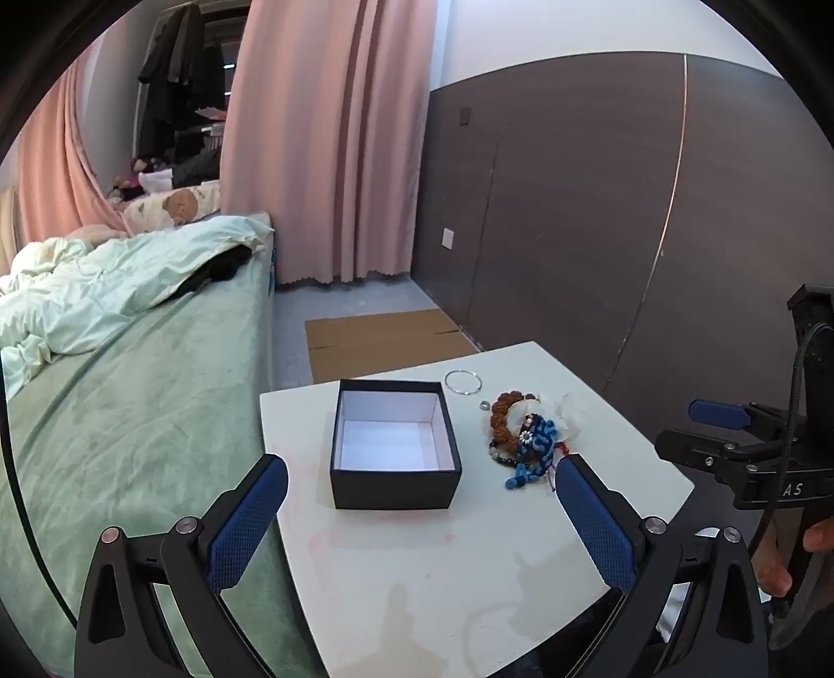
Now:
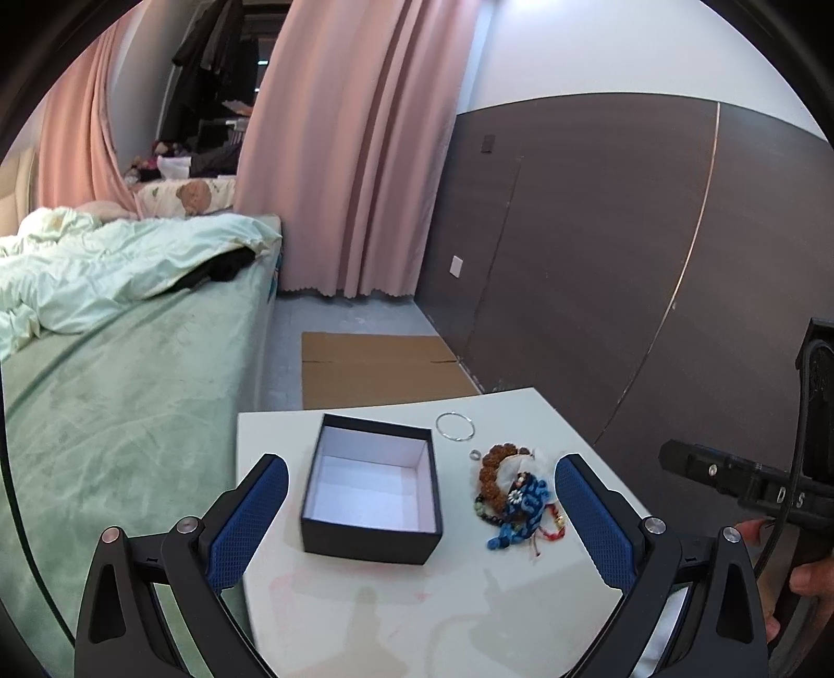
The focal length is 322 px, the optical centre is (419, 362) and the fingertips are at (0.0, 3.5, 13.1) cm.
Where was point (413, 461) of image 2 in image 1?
[427, 417]
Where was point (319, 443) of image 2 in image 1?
[339, 407]
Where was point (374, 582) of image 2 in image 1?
[404, 529]
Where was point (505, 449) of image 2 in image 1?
[512, 396]
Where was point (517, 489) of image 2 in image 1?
[527, 429]
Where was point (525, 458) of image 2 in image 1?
[532, 402]
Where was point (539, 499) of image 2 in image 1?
[549, 437]
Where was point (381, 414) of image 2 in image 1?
[393, 376]
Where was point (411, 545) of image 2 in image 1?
[434, 490]
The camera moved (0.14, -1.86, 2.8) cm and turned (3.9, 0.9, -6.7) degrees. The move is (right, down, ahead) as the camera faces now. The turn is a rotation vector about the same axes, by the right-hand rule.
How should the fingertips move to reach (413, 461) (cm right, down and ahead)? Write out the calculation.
In image 1: (427, 417)
Lens distortion: too large to triangulate
Depth by eye ~ 31.7 cm
Right of the camera ~ -0.7 cm
Down from the camera ~ 10.1 cm
From the fingertips = (right, down, depth) - fingertips = (-0.7, 10.1, 31.7) - (0.0, 3.5, 13.1) = (-0.7, 6.6, 18.6) cm
If I closed now, would that point be between the fingertips? no
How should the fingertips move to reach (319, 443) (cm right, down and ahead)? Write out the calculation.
In image 1: (339, 407)
Lens distortion: too large to triangulate
Depth by eye ~ 26.6 cm
Right of the camera ~ -8.8 cm
Down from the camera ~ 7.1 cm
From the fingertips = (right, down, depth) - fingertips = (-8.8, 7.1, 26.6) - (0.0, 3.5, 13.1) = (-8.8, 3.6, 13.5) cm
If I closed now, would that point be between the fingertips? no
